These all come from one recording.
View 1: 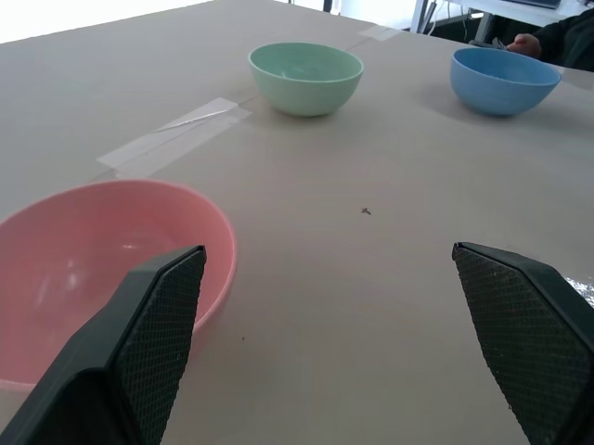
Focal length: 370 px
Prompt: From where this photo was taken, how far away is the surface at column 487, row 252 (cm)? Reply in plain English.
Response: 8.9 cm from the camera.

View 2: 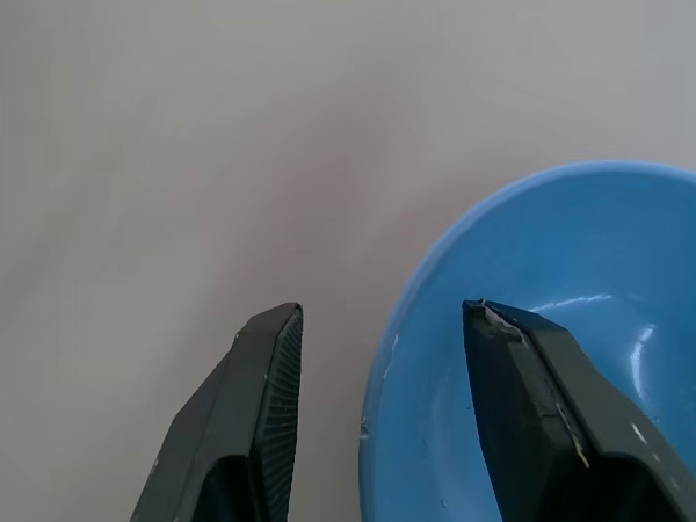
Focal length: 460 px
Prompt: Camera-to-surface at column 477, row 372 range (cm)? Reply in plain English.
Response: Depth: 8.9 cm.

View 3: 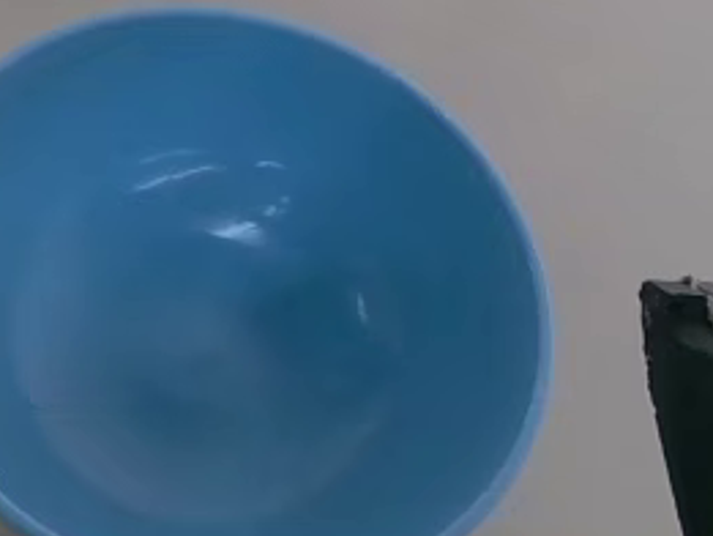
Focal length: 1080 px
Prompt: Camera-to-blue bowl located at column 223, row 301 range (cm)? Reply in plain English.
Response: Somewhere near 24.6 cm.

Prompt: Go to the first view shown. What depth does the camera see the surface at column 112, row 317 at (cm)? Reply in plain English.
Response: 6.5 cm, roughly.

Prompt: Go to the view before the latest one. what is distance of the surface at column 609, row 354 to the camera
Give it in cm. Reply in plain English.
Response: Looks like 13.2 cm.

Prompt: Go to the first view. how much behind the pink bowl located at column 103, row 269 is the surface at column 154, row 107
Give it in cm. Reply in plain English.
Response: About 19.9 cm further away.

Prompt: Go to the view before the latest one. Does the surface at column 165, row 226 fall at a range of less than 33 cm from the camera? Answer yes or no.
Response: yes

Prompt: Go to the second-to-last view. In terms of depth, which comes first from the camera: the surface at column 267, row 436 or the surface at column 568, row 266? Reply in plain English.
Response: The surface at column 267, row 436 is the nearer one.

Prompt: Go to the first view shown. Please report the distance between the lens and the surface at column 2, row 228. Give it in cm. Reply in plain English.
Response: The camera is 19.4 cm from the surface at column 2, row 228.

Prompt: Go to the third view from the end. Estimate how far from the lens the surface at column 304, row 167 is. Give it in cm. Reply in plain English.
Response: Somewhere near 35.5 cm.

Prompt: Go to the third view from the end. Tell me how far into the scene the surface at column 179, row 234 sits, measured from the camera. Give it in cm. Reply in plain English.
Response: Looks like 23.2 cm.

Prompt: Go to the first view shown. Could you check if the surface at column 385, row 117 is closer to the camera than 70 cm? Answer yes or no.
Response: yes

